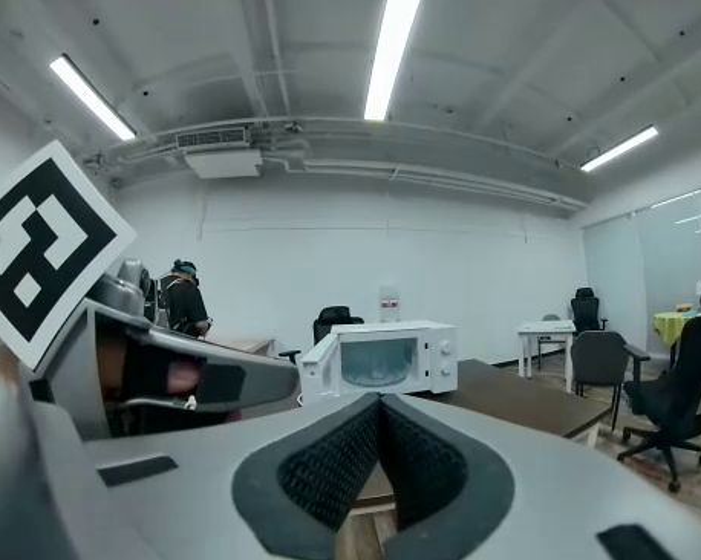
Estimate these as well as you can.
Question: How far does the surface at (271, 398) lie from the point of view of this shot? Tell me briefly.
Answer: The surface at (271, 398) has a depth from the camera of 13.3cm.

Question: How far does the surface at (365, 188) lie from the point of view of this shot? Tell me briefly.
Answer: The surface at (365, 188) has a depth from the camera of 317.9cm.

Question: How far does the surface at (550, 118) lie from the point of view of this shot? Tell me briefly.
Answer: The surface at (550, 118) has a depth from the camera of 229.5cm.

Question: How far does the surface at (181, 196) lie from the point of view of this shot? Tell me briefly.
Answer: The surface at (181, 196) has a depth from the camera of 301.5cm.

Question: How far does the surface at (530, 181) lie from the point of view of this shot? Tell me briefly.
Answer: The surface at (530, 181) has a depth from the camera of 309.2cm.

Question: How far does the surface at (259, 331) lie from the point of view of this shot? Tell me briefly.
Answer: The surface at (259, 331) has a depth from the camera of 285.0cm.

